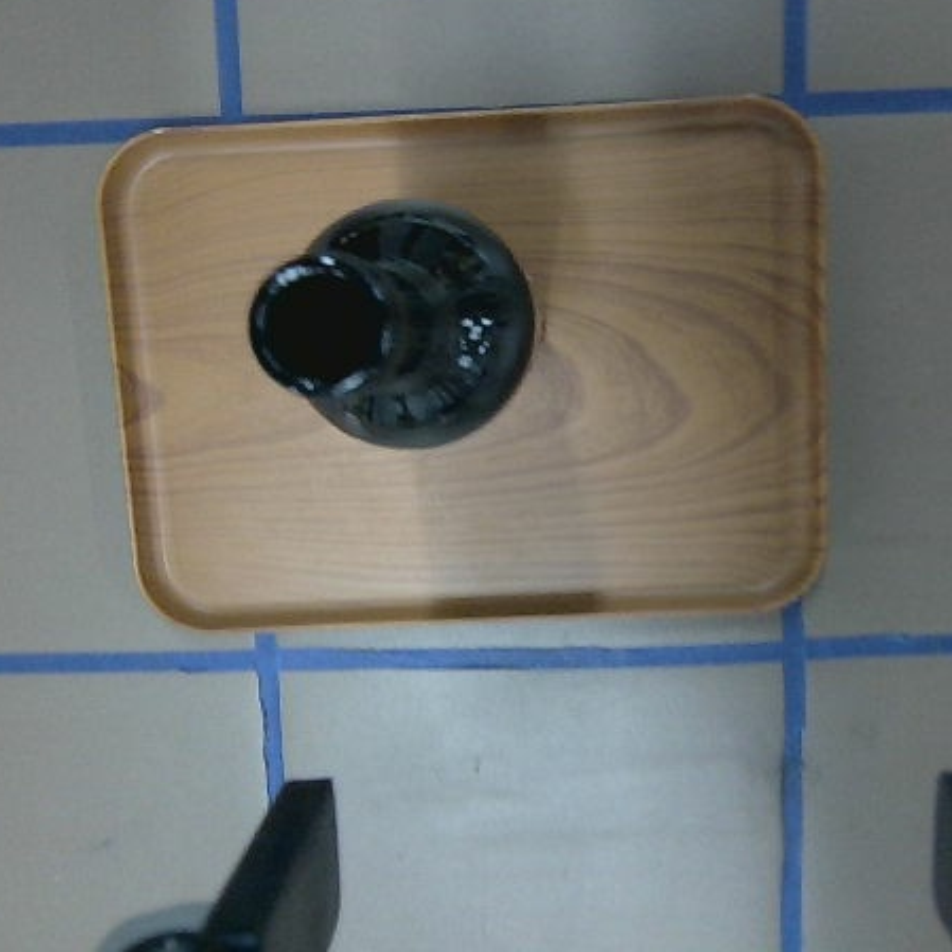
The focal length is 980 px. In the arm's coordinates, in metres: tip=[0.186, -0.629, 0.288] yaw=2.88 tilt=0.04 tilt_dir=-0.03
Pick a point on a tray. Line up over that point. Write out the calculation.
Tray: at (647, 476)
Spot straight below the gripper: (603, 503)
Gap right in the image: about 0.019 m
Gap up in the image: about 0.012 m
Image right, in the arm's axes = (cos(yaw), sin(yaw)) = (cos(2.88), sin(2.88)) = (-0.966, 0.259)
Image up, in the arm's axes = (-sin(yaw), cos(yaw)) = (-0.259, -0.966)
Move = gap right * image right + gap up * image up = 0.019 * (-0.966, 0.259) + 0.012 * (-0.259, -0.966) = (-0.021, -0.007) m
New position = tip + move = (0.186, -0.629) + (-0.021, -0.007) = (0.165, -0.636) m
Length of the move = sqrt((-0.021)^2 + (-0.007)^2) = 0.022 m
Lined up before moving (within 0.02 m)? 0.022 >= 0.02, so no
